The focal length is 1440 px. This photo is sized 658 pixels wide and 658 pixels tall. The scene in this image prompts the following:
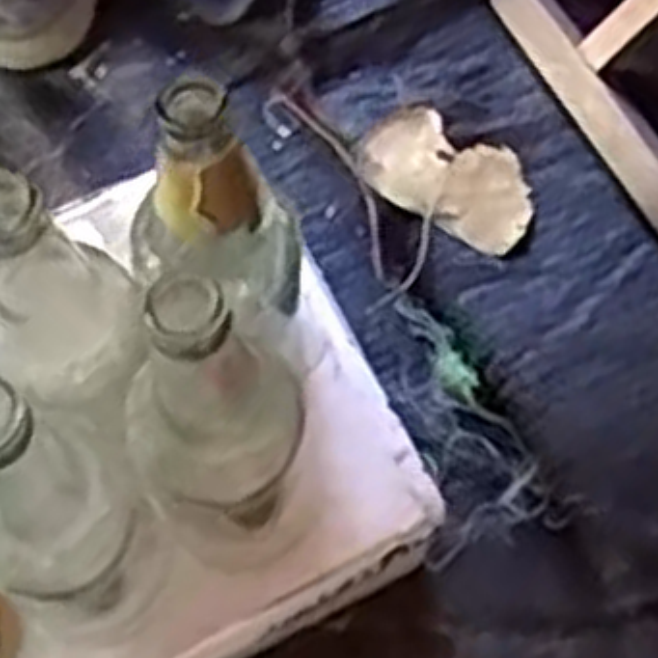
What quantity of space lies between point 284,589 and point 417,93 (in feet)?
1.104

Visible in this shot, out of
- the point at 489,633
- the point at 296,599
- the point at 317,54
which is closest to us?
the point at 296,599

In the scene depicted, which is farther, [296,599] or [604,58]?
[604,58]

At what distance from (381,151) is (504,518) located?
0.218 metres

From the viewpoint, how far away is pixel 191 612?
0.661 m

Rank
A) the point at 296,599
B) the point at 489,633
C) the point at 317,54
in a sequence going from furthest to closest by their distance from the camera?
the point at 317,54
the point at 489,633
the point at 296,599

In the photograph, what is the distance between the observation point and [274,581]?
66.8 cm

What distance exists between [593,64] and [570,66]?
1.6 cm

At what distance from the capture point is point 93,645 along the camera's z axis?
65.4 centimetres

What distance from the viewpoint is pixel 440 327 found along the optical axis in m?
0.812

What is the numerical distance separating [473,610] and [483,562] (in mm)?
26

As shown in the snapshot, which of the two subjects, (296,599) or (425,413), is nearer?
(296,599)

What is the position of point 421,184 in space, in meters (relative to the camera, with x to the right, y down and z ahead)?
(0.054, -0.084, 0.832)

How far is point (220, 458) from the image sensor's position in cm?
52.4

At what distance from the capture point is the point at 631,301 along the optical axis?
2.707 ft

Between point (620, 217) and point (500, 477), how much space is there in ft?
0.564

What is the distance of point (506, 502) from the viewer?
799 millimetres

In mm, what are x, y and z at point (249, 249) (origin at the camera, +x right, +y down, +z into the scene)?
(-30, -30, 550)

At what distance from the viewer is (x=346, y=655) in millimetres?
782

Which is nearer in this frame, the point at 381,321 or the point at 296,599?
the point at 296,599

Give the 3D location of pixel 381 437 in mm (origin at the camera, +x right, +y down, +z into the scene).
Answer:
(25, 51, 693)

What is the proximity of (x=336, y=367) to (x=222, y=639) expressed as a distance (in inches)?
5.41

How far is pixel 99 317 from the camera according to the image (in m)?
0.554
